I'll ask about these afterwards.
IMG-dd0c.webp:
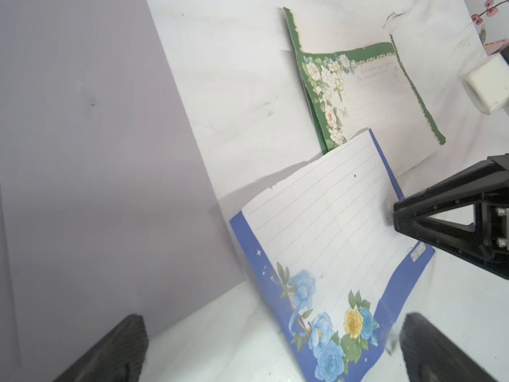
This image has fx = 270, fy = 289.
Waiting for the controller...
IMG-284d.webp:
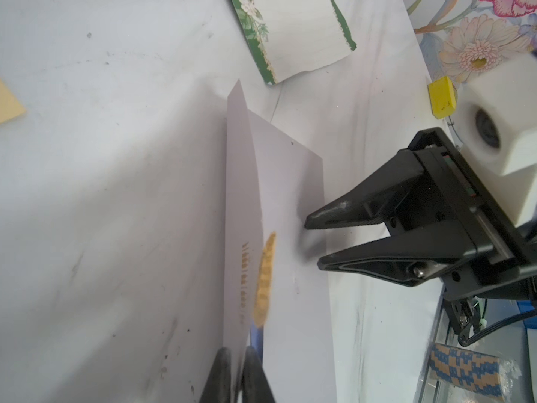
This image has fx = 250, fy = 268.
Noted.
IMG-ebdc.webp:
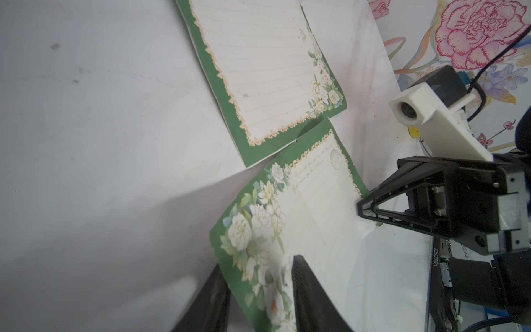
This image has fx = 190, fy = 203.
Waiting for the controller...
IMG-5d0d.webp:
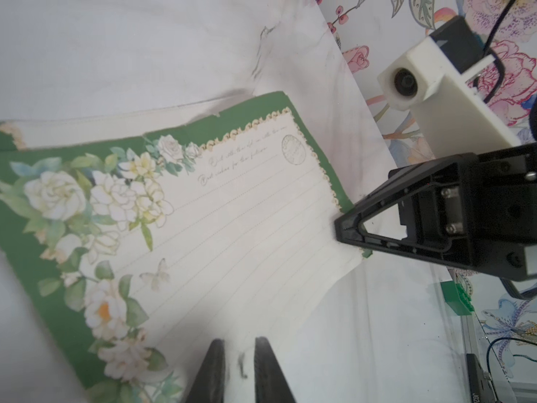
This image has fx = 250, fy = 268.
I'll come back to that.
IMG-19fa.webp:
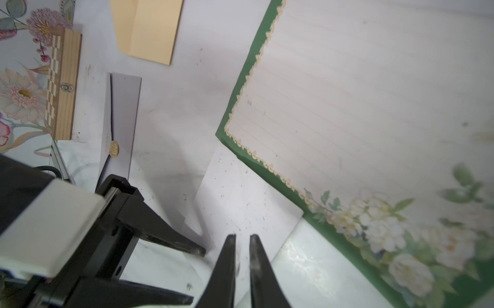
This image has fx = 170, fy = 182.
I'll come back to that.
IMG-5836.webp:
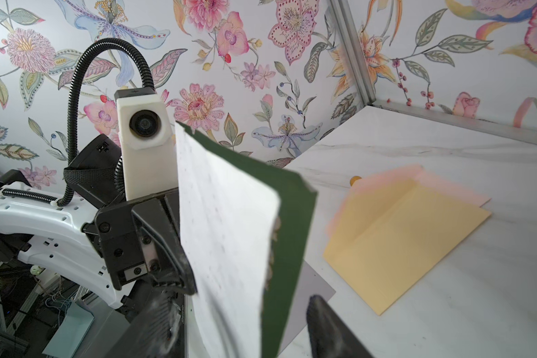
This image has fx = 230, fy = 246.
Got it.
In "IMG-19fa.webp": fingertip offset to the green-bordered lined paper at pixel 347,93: Right: 6 cm, up: 7 cm, forward: 5 cm.
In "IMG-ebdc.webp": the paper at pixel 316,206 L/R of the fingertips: Right.
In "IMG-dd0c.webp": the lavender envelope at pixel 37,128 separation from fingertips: 13 cm.
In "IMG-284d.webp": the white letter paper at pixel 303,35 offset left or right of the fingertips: Right: 6 cm.
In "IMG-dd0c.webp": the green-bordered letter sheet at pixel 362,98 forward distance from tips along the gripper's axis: 20 cm.
